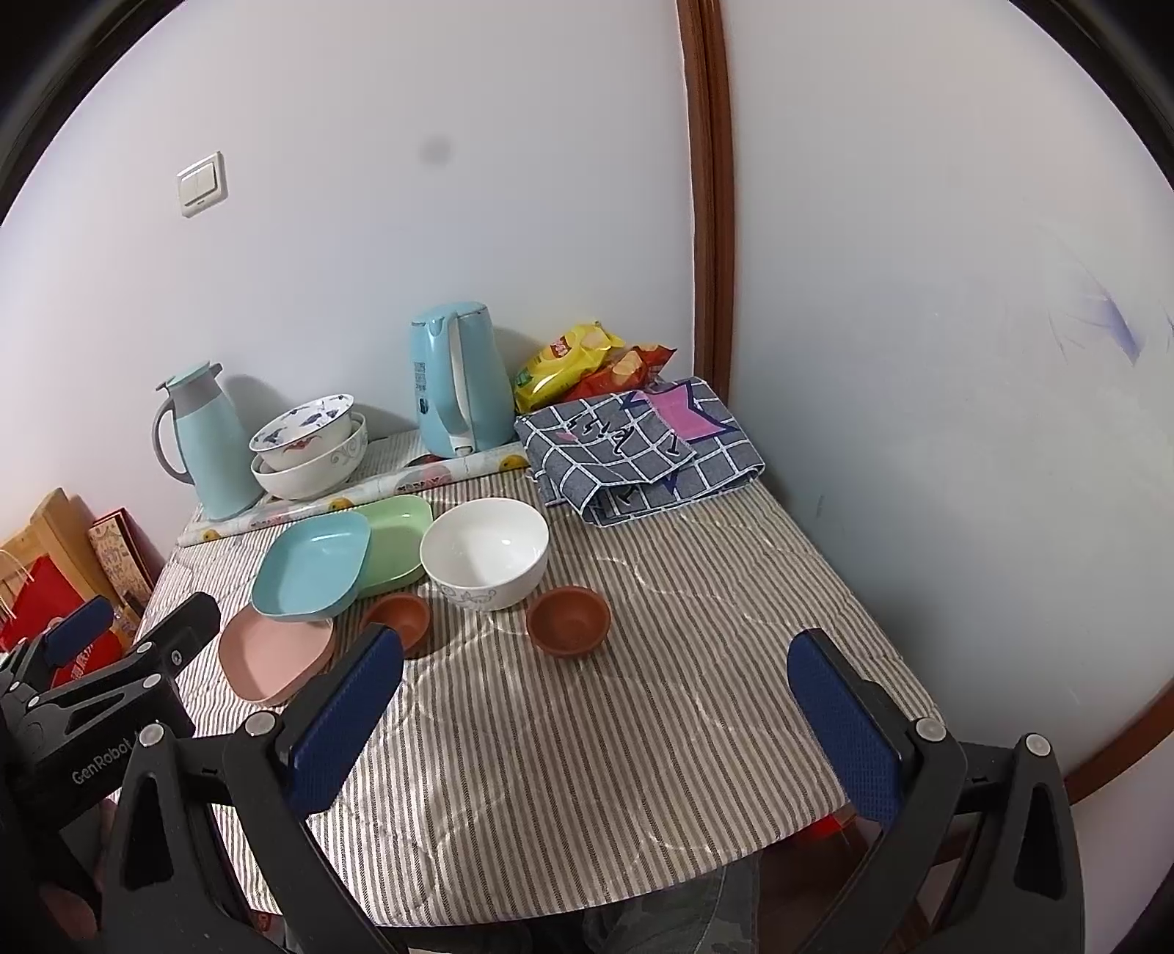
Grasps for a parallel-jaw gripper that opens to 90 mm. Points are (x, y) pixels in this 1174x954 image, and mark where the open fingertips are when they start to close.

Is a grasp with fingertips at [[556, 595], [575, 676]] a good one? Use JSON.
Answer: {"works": false, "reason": "blocked"}

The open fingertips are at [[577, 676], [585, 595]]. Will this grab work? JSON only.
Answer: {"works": true}

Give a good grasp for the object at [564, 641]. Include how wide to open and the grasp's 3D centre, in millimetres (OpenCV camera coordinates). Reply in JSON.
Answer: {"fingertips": [[542, 673], [619, 615]], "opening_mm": 89, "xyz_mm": [-12, 125, 377]}

